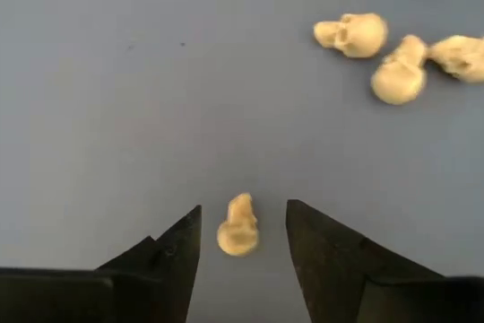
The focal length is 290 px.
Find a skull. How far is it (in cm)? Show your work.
Pixel: (354, 35)
Edge pixels: (315, 35), (386, 35)
Size in pixels = 386 - 315 = 71 px
Actual size: about 2.5 cm
Depth = focal length * actual size / size in pixels = 290 * 2.5 / 71 = 10.2 cm
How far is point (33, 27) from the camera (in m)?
0.14
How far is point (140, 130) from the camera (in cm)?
13.1
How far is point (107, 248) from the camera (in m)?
0.13
